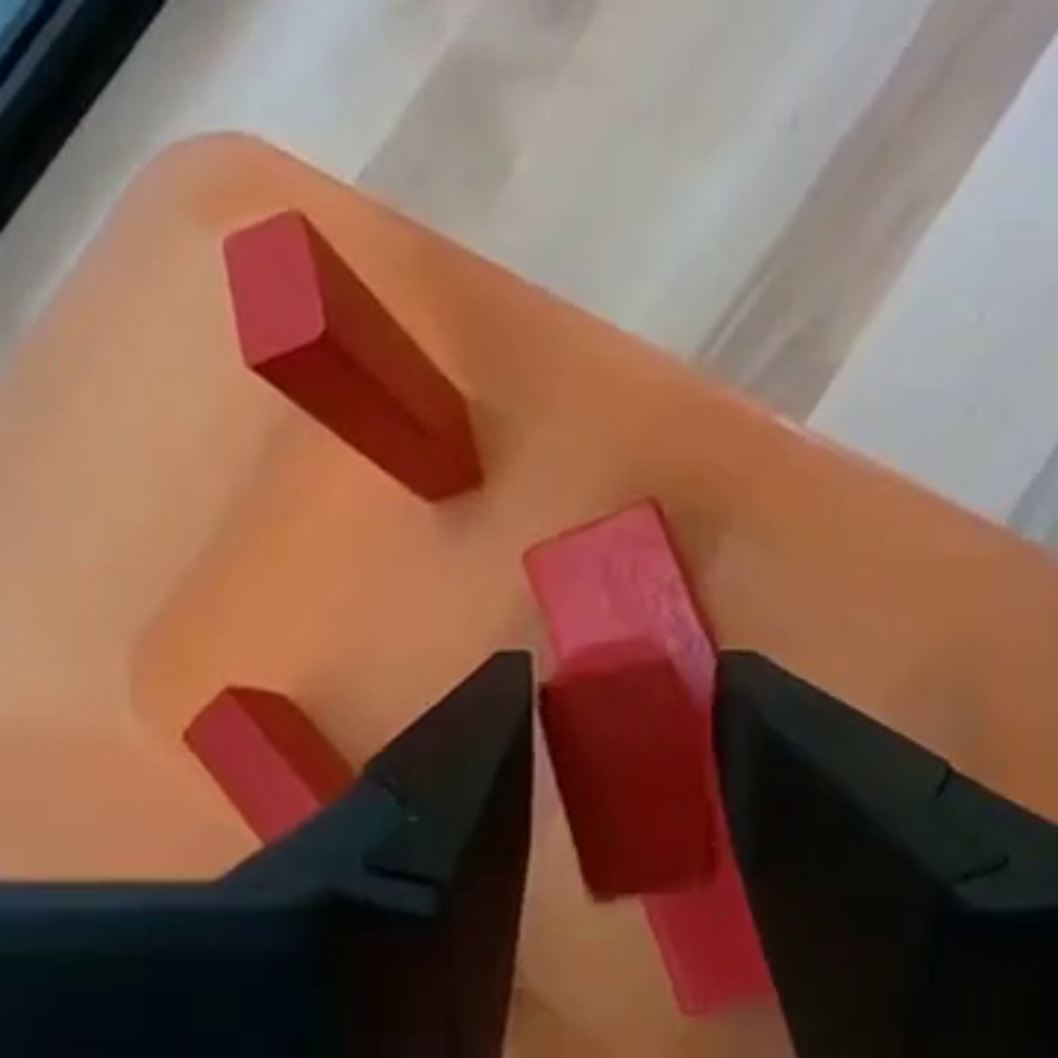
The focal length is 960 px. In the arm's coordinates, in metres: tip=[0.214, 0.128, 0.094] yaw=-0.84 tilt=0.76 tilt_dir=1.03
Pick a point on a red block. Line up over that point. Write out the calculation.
Red block: pixel (324, 339)
Spot straight below the gripper: (620, 703)
Error right in the image ~ -0.045 m
Error up in the image ~ 0.061 m
Image right, in the arm's axes = (cos(yaw), sin(yaw)) = (cos(-0.84), sin(-0.84)) = (0.667, -0.745)
Image up, in the arm's axes = (-sin(yaw), cos(yaw)) = (0.745, 0.667)
Move = error right * image right + error up * image up = -0.045 * (0.667, -0.745) + 0.061 * (0.745, 0.667) = (0.015, 0.074) m
Target = tip + move = (0.214, 0.128) + (0.015, 0.074) = (0.229, 0.202) m
Length of the move = sqrt(0.015**2 + 0.074**2) = 0.076 m
Already lined up (within 0.02 m)? 0.076 >= 0.02, so no
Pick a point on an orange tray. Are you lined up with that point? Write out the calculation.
Orange tray: pixel (148, 548)
Spot straight below the gripper: (620, 703)
Error right in the image ~ -0.132 m
Error up in the image ~ 0.062 m
Image right, in the arm's axes = (cos(yaw), sin(yaw)) = (cos(-0.84), sin(-0.84)) = (0.667, -0.745)
Image up, in the arm's axes = (-sin(yaw), cos(yaw)) = (0.745, 0.667)
Move = error right * image right + error up * image up = -0.132 * (0.667, -0.745) + 0.062 * (0.745, 0.667) = (-0.042, 0.140) m
Target = tip + move = (0.214, 0.128) + (-0.042, 0.140) = (0.172, 0.268) m
Length of the move = sqrt((-0.042)**2 + 0.140**2) = 0.146 m
Lined up (within 0.02 m)? 0.146 >= 0.02, so no
